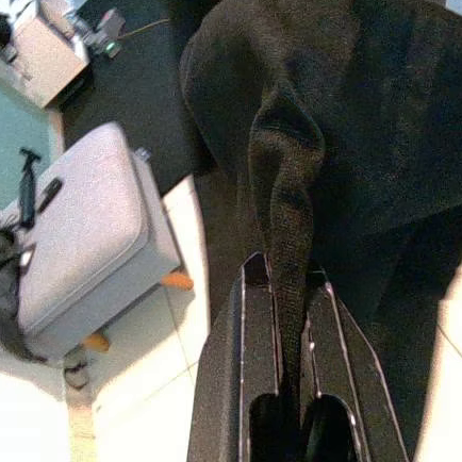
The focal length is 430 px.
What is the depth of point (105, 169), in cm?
108.1
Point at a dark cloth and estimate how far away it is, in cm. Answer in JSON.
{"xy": [368, 121], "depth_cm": 10.3}
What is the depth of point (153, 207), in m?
1.163
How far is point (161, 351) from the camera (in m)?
1.129
